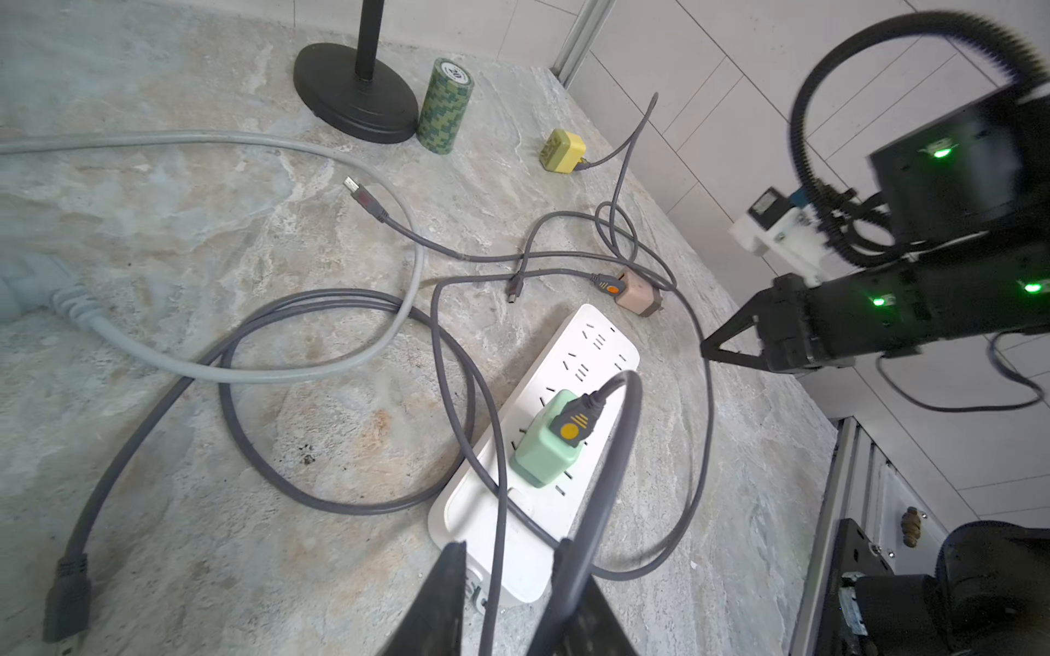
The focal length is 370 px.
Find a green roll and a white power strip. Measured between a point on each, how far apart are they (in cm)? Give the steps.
Green roll: pixel (450, 87), depth ≈ 33.1 cm
White power strip: pixel (588, 351), depth ≈ 30.0 cm
Gap across the image ≈ 25.3 cm
Depth gap = 33.1 - 30.0 = 3.1 cm
Straight-line distance = sqrt(gap across the image^2 + depth gap^2) = sqrt(25.3^2 + 3.1^2) = 25.5 cm
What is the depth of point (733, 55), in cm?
51.1
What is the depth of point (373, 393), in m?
0.233
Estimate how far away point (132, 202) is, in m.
0.220
